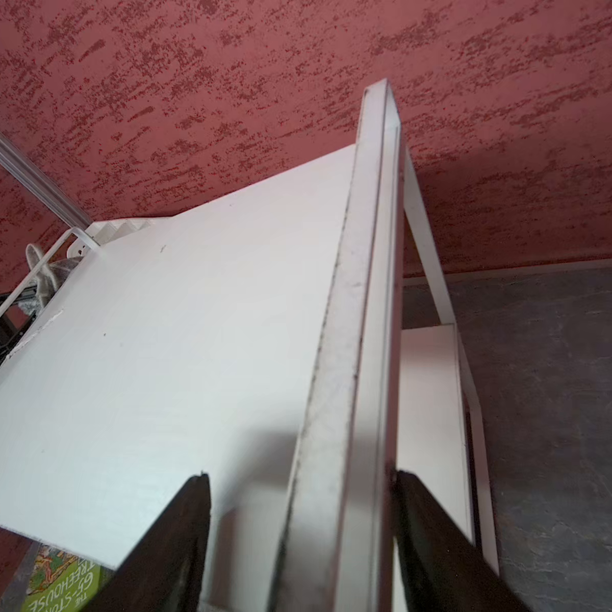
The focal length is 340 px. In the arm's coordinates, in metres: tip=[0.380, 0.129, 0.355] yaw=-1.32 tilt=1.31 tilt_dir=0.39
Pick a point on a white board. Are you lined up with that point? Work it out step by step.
White board: at (154, 385)
Spot straight below the gripper: (298, 495)
Offset right in the image ≈ -0.063 m
Offset up in the image ≈ 0.046 m
Image right, in the arm's axes = (cos(yaw), sin(yaw)) = (cos(-1.32), sin(-1.32)) = (0.248, -0.969)
Image up, in the arm's axes = (-sin(yaw), cos(yaw)) = (0.969, 0.248)
Move = offset right × image right + offset up × image up = -0.063 × (0.248, -0.969) + 0.046 × (0.969, 0.248) = (0.029, 0.072) m
Target = tip + move = (0.380, 0.129) + (0.029, 0.072) = (0.409, 0.201) m
Distance to move = √(0.029² + 0.072²) = 0.078 m
Lined up (within 0.02 m)? 0.078 ≥ 0.02, so no
